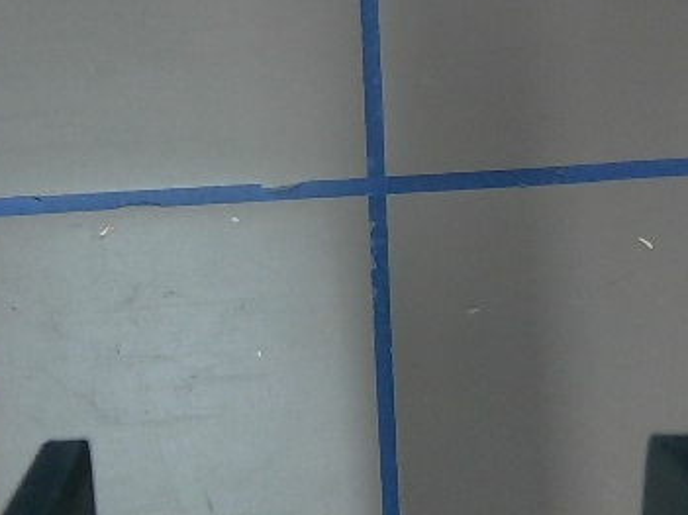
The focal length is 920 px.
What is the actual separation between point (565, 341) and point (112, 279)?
256mm

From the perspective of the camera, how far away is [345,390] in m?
0.523

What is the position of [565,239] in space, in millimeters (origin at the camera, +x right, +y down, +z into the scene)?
(122, -10, 513)

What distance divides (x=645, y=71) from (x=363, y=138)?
0.513ft

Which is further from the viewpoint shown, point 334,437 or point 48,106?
point 334,437

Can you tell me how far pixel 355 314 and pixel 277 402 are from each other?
6.8 cm

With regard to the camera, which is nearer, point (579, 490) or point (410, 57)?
point (410, 57)

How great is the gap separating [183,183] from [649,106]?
0.846ft

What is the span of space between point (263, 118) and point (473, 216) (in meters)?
0.128

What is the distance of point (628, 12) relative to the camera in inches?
19.51

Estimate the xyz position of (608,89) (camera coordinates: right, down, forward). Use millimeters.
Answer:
(143, -92, 501)

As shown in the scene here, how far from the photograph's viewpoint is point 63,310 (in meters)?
0.512

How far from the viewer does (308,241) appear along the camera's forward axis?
1.673ft

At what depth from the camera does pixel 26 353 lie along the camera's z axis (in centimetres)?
51.5

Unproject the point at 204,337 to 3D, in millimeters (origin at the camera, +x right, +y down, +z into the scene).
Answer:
(-79, 45, 517)

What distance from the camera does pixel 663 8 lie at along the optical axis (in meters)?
0.496

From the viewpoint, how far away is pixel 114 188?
0.503 m

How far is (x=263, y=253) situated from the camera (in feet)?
1.674

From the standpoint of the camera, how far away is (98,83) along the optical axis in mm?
494

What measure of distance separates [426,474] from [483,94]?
217mm
